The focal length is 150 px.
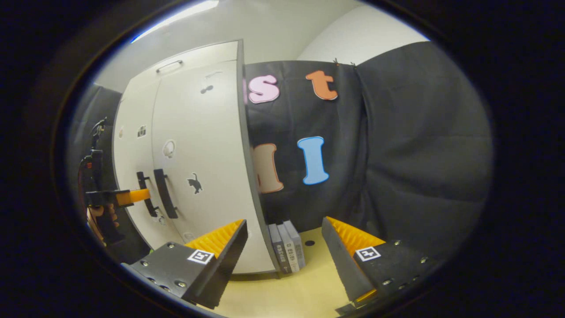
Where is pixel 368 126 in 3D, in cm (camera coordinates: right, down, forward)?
(58.7, -27.7, 82.5)

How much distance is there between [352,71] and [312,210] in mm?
1267

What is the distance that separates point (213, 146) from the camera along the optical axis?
30.5 centimetres

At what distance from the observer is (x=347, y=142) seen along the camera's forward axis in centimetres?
82.3

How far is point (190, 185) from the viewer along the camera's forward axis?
28.7 cm

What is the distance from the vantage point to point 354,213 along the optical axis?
913 millimetres

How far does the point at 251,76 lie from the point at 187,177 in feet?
2.890

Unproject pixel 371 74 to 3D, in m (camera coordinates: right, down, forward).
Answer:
(0.656, -0.750, 0.714)

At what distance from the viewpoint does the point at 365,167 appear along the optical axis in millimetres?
861

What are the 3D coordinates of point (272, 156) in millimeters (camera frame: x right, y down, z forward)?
(-66, -38, 803)

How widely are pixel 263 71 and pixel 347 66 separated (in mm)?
708

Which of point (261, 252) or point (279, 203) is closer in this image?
point (261, 252)

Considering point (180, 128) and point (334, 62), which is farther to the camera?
point (334, 62)

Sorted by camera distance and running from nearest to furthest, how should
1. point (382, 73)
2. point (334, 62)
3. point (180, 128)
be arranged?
point (180, 128)
point (382, 73)
point (334, 62)

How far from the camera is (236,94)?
318 mm

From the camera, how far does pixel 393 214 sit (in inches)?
24.51

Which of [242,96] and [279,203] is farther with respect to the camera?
[279,203]

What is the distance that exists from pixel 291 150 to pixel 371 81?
846 mm

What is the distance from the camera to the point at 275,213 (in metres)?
0.825

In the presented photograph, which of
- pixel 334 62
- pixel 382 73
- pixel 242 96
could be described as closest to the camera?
pixel 242 96

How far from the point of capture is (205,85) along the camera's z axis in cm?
28.8

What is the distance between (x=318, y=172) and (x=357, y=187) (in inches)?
12.93

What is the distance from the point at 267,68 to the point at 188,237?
1162 millimetres
